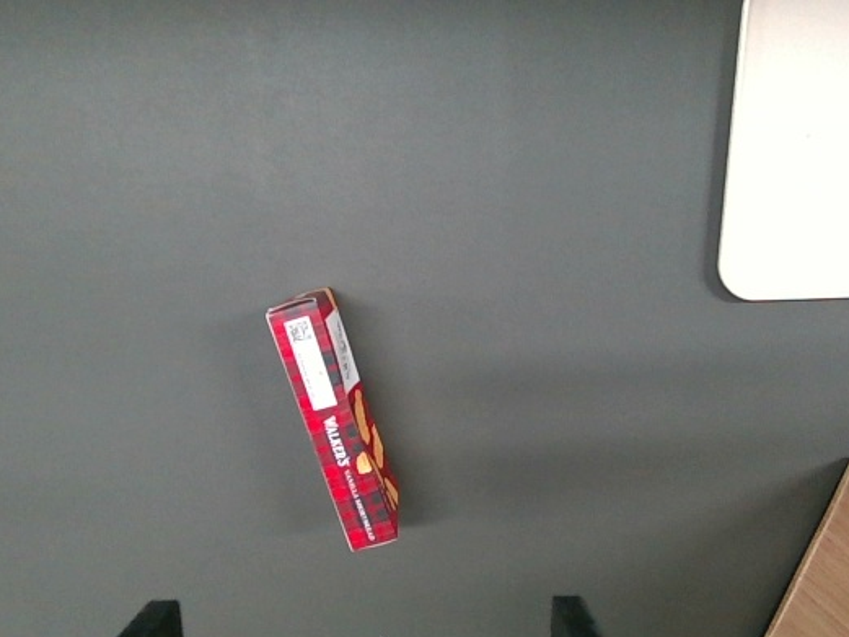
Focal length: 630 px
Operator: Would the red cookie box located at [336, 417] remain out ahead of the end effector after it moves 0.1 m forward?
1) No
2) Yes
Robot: 2)
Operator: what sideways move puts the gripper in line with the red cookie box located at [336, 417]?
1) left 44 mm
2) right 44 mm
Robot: 1)
